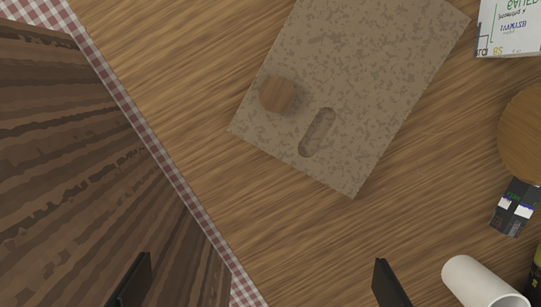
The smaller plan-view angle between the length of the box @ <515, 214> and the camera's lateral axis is 70 deg.
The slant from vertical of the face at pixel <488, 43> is 0 deg.
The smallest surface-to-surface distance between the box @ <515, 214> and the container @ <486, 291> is 3.8 centimeters.
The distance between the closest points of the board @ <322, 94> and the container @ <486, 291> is 13.3 centimeters.
